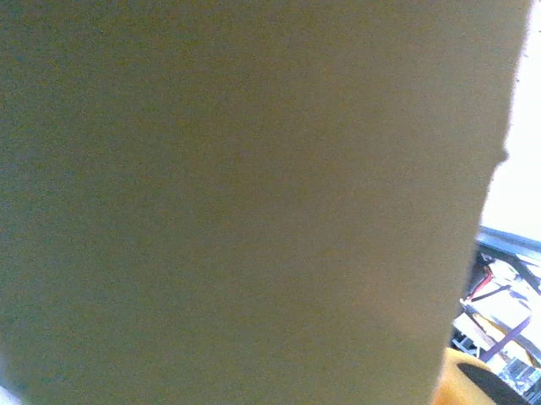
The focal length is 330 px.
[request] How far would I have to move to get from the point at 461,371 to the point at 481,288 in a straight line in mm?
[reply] 500 mm
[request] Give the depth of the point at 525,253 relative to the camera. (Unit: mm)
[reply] 362 mm
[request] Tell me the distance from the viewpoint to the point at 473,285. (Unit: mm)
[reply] 464 mm
